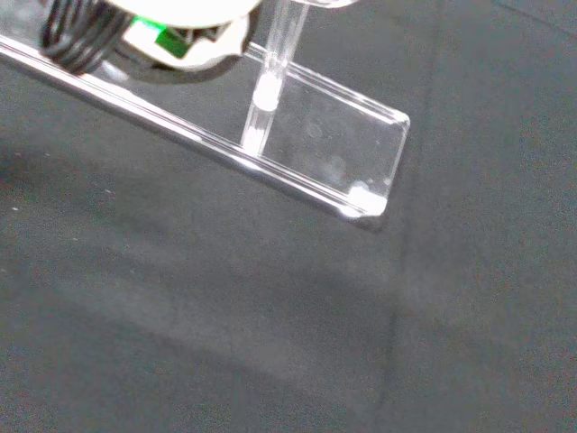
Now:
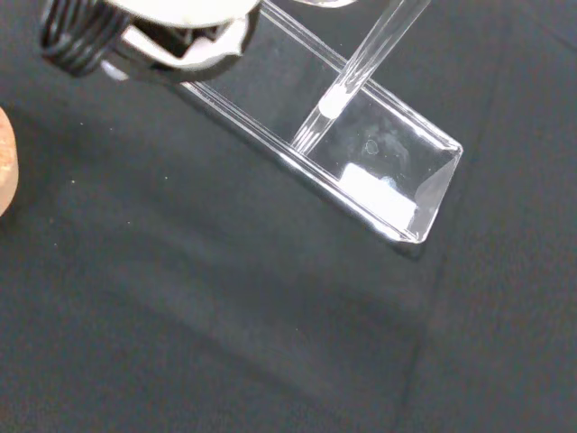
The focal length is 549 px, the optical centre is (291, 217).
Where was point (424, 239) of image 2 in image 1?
[383, 210]
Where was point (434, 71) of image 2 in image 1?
[369, 53]
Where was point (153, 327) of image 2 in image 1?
[111, 336]
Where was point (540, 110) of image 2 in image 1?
[484, 72]
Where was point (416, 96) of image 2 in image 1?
[355, 79]
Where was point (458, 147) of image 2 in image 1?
[405, 118]
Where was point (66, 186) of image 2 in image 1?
[9, 214]
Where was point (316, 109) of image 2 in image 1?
[253, 104]
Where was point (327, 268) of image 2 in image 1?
[287, 252]
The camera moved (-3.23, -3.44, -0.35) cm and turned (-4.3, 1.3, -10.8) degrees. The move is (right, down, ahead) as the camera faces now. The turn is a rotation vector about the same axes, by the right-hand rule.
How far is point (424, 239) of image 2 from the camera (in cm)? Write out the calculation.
In image 1: (383, 210)
Lens distortion: small
Corrected for the turn = (383, 210) rotated by (4.3, -1.3, 10.8) degrees = (374, 185)
Shift in y = 185 - 239 = -54 px
Pixels from centre = 185 - 217 = -32 px
Depth = (focal length * move down - pixels from centre * move ahead) / shift = (549 * (-3.44) - (-32) * (-0.35)) / (-54) = (-1888.56 - 11.2) / (-54) = -1899.76 / (-54) = 35.2 cm
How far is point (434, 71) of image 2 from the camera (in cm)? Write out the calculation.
In image 1: (369, 53)
Lens distortion: small
Corrected for the turn = (369, 53) rotated by (4.3, -1.3, 10.8) degrees = (392, 25)
Shift in y = 25 - 71 = -46 px
Pixels from centre = 25 - 217 = -192 px
Depth = (focal length * move down - pixels from centre * move ahead) / shift = (549 * (-3.44) - (-192) * (-0.35)) / (-46) = (-1888.56 - 67.2) / (-46) = -1955.76 / (-46) = 42.5 cm
